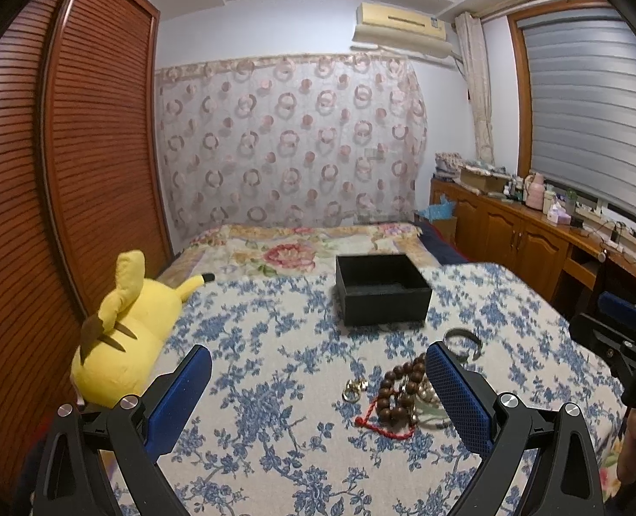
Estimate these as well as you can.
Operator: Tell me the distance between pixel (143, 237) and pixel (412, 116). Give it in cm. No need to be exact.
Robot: about 221 centimeters
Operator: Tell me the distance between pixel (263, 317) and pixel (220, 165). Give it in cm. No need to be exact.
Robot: about 196 centimeters
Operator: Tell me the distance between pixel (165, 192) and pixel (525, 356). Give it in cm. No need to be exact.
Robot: about 250 centimeters
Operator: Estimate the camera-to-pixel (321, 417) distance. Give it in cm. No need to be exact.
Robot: about 24 centimeters
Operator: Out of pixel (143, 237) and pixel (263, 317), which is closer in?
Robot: pixel (263, 317)
